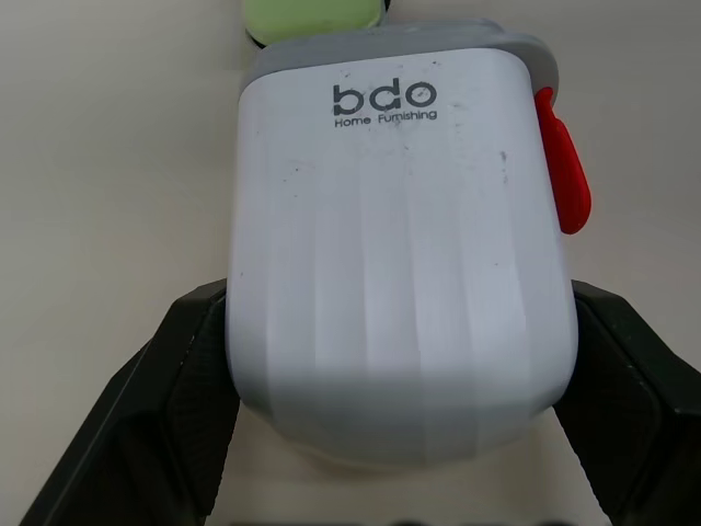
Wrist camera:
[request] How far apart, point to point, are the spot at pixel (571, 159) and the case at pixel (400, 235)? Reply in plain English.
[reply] The distance separating the spot at pixel (571, 159) and the case at pixel (400, 235) is roughly 4.6 cm.
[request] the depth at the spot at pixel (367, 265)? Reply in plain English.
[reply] The distance from the camera to the spot at pixel (367, 265) is 7.0 cm.
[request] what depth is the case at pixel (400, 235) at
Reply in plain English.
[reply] The case at pixel (400, 235) appears at a camera distance of 7.2 cm.
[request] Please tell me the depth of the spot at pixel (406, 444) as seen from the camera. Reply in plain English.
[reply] From the lens, the spot at pixel (406, 444) is about 6.7 cm away.
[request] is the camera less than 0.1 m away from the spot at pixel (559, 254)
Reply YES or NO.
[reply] YES
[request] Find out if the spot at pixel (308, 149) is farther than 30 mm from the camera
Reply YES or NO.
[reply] YES
